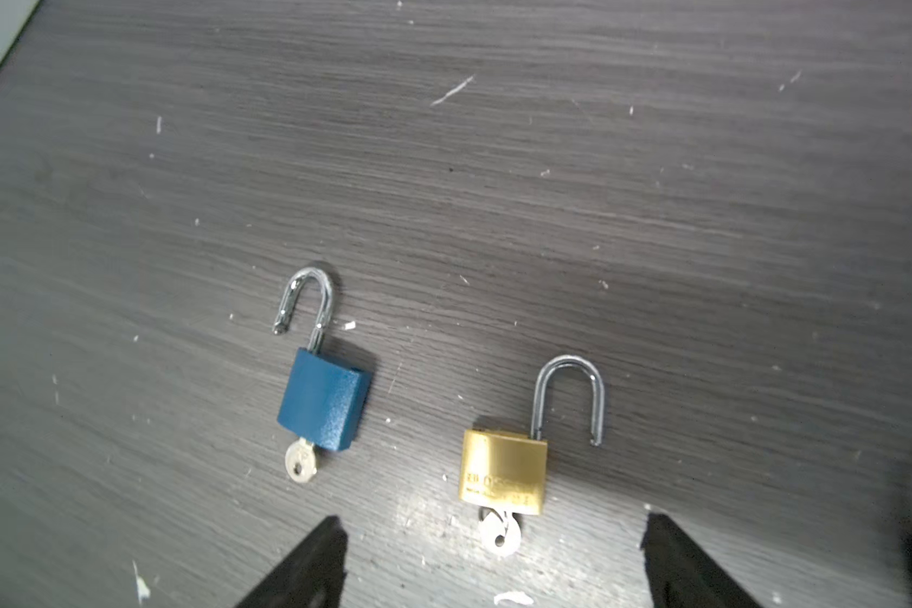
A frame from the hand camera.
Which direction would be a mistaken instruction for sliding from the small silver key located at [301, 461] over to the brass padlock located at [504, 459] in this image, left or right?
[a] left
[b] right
a

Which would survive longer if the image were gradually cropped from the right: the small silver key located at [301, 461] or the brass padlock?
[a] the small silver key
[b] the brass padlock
a

